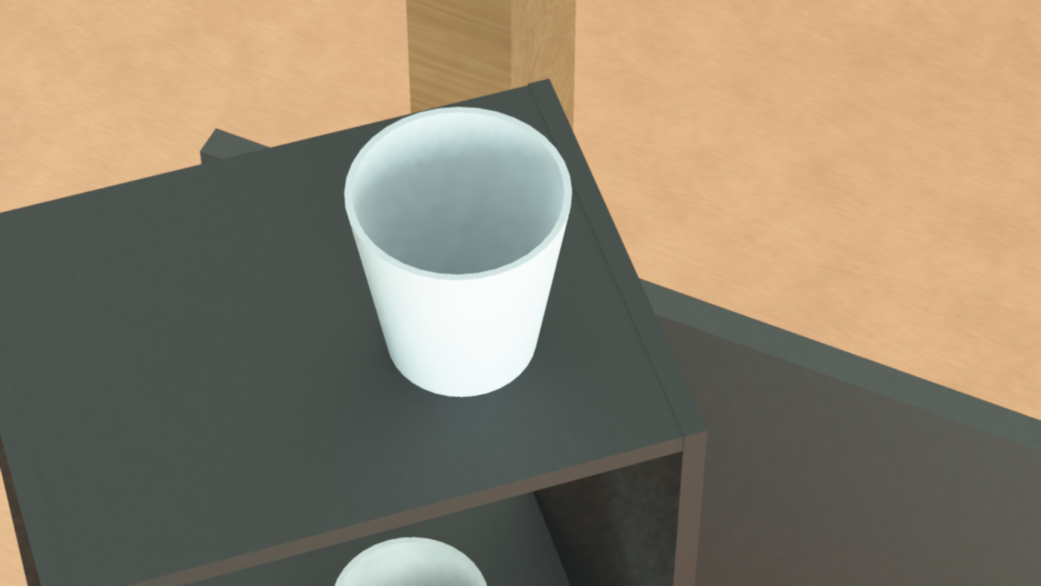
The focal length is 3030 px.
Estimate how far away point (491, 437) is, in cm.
125.5
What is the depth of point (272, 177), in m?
1.343
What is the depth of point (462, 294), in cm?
119.5
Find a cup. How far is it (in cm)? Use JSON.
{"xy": [459, 223], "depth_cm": 128.2}
